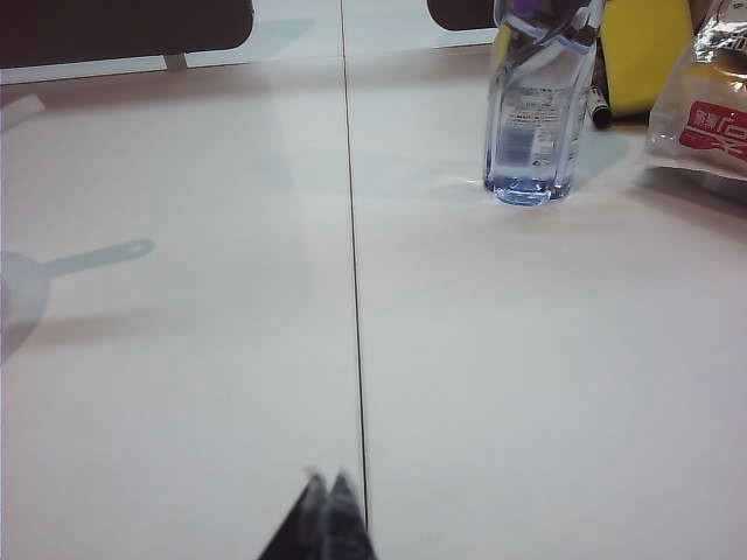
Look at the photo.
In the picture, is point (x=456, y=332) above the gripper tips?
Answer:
Yes.
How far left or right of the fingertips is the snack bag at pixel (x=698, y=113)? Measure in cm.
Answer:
19.9 cm right, more or less.
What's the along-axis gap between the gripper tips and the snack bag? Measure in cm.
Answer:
27.5 cm.
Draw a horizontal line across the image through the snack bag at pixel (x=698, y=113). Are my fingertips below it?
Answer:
Yes.
